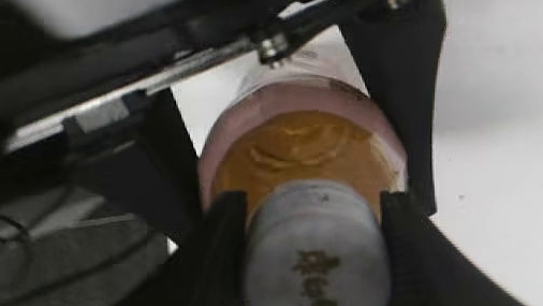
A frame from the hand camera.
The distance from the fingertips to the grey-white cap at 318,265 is 2.2 centimeters.
